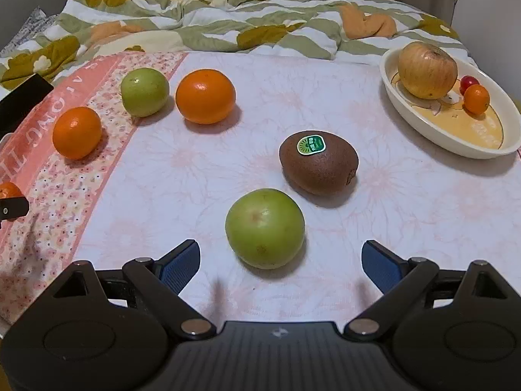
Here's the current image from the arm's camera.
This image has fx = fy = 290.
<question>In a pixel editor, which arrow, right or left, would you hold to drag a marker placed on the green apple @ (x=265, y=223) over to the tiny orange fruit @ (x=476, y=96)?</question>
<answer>Right.</answer>
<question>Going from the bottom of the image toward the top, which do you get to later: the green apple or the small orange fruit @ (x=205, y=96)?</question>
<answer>The small orange fruit.</answer>
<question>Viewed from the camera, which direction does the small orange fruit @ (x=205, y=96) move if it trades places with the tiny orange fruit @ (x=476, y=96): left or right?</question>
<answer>Right.</answer>
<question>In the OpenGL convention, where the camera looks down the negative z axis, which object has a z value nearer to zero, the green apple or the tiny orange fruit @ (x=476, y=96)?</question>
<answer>The green apple.</answer>
